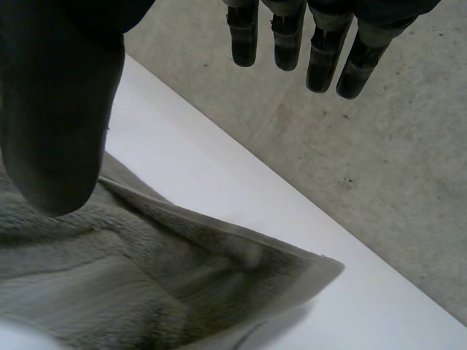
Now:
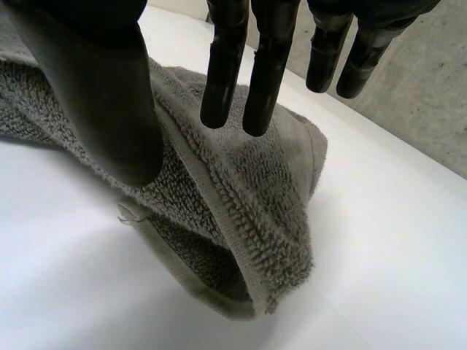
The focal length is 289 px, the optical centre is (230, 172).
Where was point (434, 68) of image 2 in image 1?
[318, 115]
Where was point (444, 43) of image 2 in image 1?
[326, 93]
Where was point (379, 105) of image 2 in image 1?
[271, 147]
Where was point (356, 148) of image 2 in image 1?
[232, 196]
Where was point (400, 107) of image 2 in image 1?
[290, 151]
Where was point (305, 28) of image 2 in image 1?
[205, 62]
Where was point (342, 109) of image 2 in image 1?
[234, 149]
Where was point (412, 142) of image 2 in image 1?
[300, 188]
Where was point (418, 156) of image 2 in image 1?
[303, 204]
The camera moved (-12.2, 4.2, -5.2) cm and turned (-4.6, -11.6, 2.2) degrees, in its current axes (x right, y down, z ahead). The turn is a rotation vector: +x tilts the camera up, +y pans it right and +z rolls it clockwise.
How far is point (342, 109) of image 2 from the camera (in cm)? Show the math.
In image 1: (234, 149)
Lens distortion: small
Without the rotation = (234, 149) rotated by (4.6, 11.6, -2.2) degrees = (292, 123)
Disparity in x = 292 - 342 = -50 px
Pixels from centre = 292 - 230 = 62 px
Depth = (focal length * move right - pixels from centre * move ahead) / disparity = (289 * (-12.2) - 62 * (-5.2)) / (-50) = (-3525.8 - (-322.4)) / (-50) = -3203.4 / (-50) = 64.1 cm
